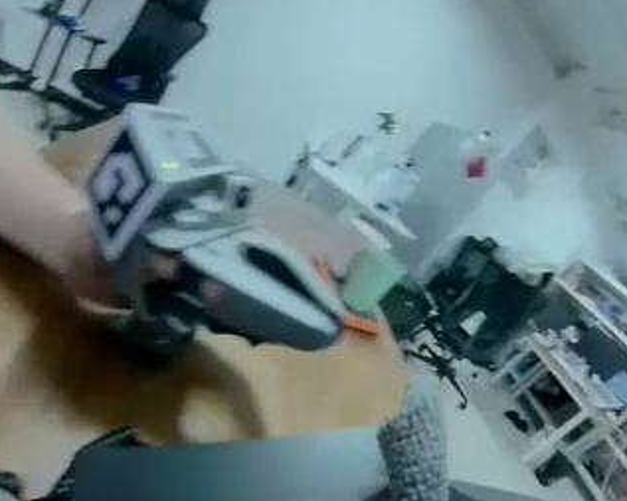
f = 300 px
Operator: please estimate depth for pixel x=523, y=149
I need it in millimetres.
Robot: 2386 millimetres
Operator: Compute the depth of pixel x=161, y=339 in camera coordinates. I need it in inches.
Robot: 8.5 inches
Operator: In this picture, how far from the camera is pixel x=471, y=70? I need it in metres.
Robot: 2.162 metres
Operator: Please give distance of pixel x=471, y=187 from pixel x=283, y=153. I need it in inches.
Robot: 58.0 inches
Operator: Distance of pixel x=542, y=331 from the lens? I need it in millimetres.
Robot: 2286 millimetres
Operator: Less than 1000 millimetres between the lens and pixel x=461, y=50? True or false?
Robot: False
